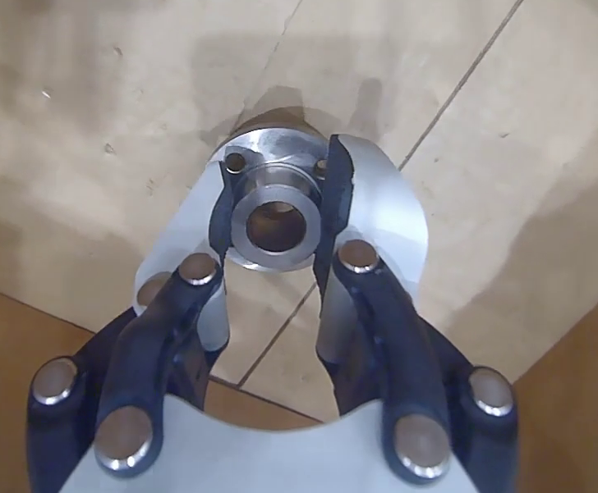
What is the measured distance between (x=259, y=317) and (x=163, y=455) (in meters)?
0.12

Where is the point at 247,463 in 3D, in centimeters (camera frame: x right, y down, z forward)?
(-0.8, 3.1, 6.2)

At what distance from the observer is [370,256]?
0.09m

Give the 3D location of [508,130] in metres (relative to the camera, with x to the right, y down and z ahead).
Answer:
(0.074, -0.040, 0.137)

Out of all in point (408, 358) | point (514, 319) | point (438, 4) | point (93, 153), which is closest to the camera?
point (408, 358)

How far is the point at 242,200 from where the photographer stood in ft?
0.37

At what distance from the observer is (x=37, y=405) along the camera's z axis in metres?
0.07

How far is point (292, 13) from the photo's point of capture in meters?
0.11

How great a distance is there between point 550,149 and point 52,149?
0.18 m

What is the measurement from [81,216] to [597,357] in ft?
0.71

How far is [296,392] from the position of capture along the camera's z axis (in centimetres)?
20.1

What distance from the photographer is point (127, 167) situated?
13.9 cm

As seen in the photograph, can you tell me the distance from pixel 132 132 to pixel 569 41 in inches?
6.03

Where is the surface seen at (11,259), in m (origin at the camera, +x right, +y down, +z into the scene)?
(-0.120, 0.006, 0.158)

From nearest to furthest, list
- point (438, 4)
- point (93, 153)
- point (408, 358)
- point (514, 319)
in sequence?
1. point (408, 358)
2. point (438, 4)
3. point (93, 153)
4. point (514, 319)

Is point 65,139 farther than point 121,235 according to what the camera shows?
No

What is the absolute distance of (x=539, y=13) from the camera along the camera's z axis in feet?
0.38

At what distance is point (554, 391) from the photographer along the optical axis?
18.3 cm

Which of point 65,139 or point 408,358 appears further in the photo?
point 65,139

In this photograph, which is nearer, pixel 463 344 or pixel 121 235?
pixel 121 235

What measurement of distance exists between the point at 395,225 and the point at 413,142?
5.0cm

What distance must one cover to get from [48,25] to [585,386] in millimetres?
244

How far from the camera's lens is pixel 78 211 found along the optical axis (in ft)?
0.49
